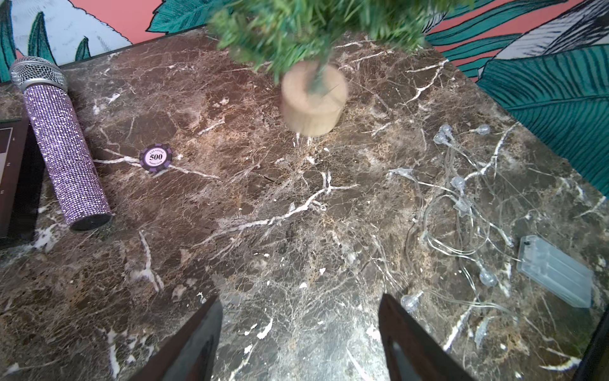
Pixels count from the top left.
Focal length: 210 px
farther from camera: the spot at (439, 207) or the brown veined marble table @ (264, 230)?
spot at (439, 207)
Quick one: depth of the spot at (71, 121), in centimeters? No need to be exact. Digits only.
27
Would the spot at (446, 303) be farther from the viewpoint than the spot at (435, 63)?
no
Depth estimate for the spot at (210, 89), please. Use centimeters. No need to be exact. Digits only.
35
